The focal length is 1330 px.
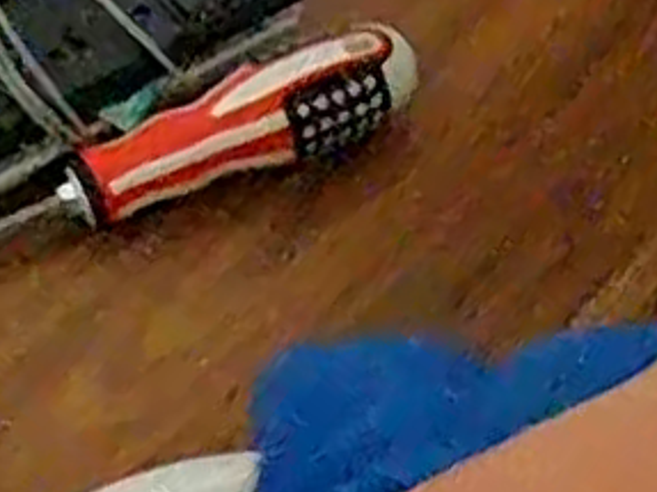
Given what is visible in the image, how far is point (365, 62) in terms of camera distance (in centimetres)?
41.3

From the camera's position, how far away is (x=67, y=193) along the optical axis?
1.315 feet

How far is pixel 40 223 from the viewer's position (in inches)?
15.72

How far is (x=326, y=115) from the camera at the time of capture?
0.411 m

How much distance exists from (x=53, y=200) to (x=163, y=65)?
5.5 cm

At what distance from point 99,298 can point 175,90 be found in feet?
0.237

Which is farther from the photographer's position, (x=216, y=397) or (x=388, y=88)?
(x=388, y=88)

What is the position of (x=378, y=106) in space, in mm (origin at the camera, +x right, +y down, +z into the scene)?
(16, -44, 418)

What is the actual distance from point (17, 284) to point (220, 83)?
0.283ft

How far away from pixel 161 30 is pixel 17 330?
0.108m

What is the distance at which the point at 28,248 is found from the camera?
398 millimetres

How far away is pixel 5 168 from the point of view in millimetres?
403

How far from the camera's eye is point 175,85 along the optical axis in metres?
0.417

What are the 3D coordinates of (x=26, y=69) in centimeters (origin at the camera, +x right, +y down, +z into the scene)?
(-9.1, -5.3, 40.2)

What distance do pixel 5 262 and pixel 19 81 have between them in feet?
0.179

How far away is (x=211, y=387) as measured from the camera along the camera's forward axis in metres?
0.369

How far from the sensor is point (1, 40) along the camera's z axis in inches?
15.80

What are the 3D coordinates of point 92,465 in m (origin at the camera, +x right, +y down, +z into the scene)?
(-0.064, 0.059, 0.357)

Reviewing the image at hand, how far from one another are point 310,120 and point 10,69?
0.092 meters

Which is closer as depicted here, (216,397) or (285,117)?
(216,397)
